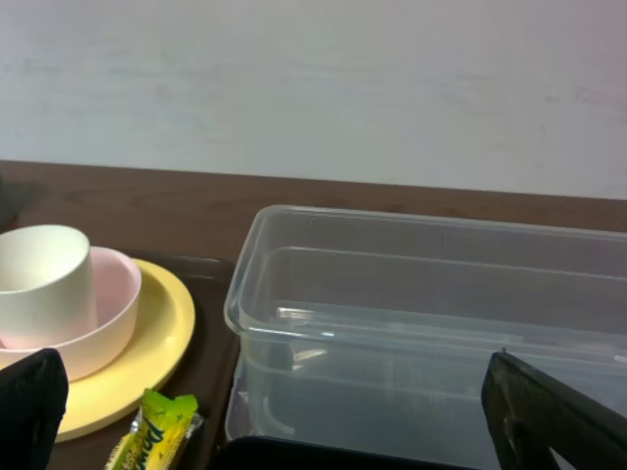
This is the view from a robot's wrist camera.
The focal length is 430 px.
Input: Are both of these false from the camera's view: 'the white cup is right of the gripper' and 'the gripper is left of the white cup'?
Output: yes
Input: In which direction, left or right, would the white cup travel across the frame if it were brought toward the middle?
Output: right
